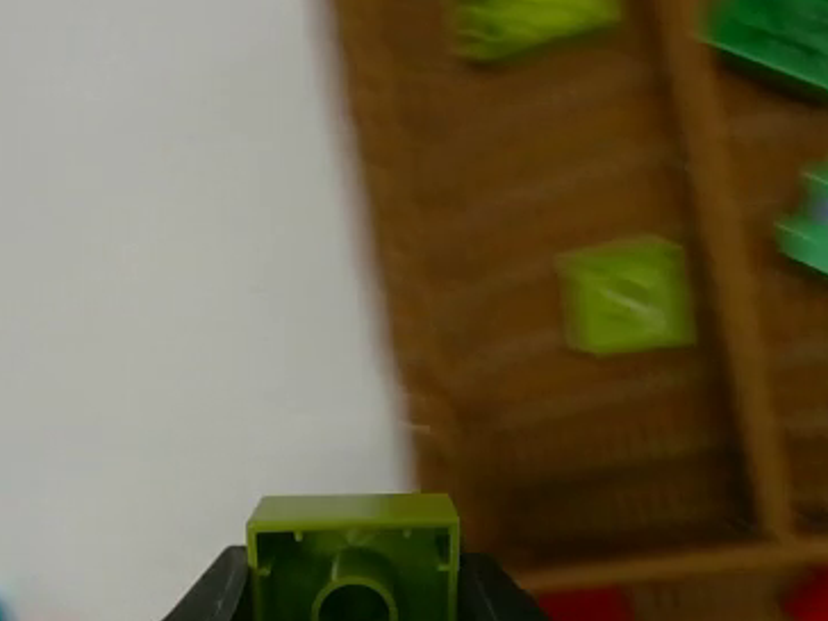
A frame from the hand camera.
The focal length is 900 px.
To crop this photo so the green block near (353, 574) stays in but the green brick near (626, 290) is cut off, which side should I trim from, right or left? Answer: right
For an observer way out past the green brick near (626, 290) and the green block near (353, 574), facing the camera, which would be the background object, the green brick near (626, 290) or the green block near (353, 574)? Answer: the green block
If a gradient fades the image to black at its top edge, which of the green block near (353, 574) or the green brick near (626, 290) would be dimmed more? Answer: the green brick
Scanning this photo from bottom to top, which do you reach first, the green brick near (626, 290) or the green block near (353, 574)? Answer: the green block
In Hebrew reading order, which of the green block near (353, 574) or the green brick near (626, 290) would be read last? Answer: the green block
